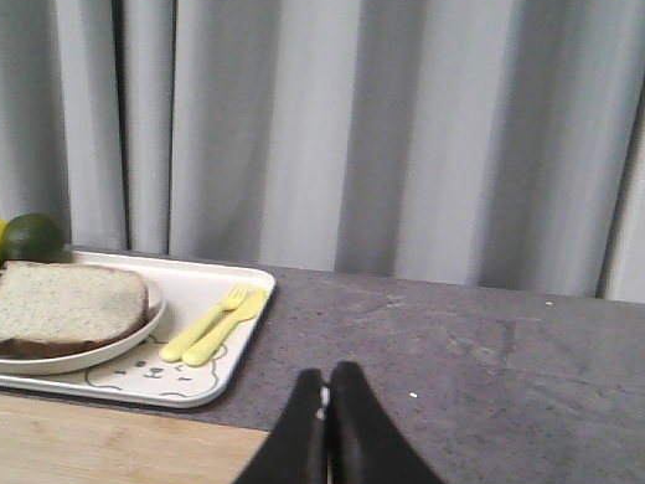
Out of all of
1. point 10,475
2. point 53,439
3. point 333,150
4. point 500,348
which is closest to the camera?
point 10,475

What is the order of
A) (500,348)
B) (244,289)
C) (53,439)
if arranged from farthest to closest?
(244,289) > (500,348) > (53,439)

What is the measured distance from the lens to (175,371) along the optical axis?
0.544 meters

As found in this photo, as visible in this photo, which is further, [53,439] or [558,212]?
[558,212]

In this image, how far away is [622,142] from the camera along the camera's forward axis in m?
0.691

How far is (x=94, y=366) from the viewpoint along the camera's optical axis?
543mm

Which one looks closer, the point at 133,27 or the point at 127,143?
the point at 133,27

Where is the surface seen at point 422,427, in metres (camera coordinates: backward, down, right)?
(-0.495, 0.150, 0.081)

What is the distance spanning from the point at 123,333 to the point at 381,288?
0.321 meters

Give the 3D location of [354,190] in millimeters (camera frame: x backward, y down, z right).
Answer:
(-759, -64, 39)

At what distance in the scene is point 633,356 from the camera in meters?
0.620

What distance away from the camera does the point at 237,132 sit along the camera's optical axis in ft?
2.533

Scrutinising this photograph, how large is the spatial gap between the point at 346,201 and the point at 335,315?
0.161 metres

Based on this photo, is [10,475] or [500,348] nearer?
[10,475]

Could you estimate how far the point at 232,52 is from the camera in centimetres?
72.5

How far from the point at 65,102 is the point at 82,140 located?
0.049m

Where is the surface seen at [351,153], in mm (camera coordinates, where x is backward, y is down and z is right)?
(-735, -107, 35)

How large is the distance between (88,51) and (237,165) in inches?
8.45

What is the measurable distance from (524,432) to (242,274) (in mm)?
367

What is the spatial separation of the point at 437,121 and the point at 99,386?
0.472 meters

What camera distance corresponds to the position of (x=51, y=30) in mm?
762

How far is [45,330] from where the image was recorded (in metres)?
0.527

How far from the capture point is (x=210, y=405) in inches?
19.91
